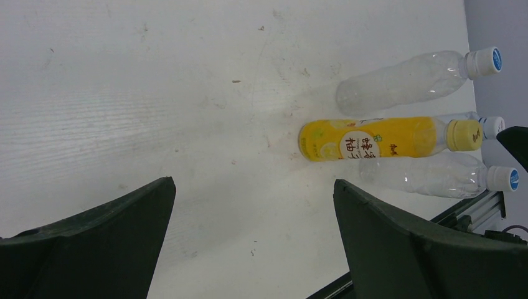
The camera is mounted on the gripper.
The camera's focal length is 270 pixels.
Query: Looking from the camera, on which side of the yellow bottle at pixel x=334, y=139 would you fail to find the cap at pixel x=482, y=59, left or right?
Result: Left
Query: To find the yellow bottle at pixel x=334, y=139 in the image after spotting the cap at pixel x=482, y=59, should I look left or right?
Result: Left
